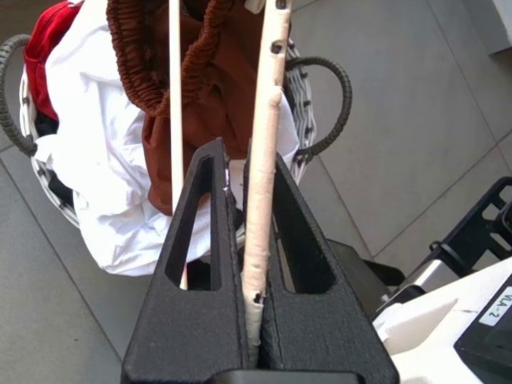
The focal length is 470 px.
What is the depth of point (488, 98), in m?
1.370
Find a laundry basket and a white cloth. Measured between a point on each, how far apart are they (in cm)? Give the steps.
Laundry basket: at (305, 140), depth ≈ 62.5 cm
White cloth: at (94, 150), depth ≈ 47.2 cm
Gap in the image plane ≈ 25.2 cm
Depth gap = 62.5 − 47.2 = 15.3 cm
Total distance = √(gap in the image plane² + depth gap²) = √(25.2² + 15.3²) = 29.5 cm
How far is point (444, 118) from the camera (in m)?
1.278
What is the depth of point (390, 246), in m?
1.140
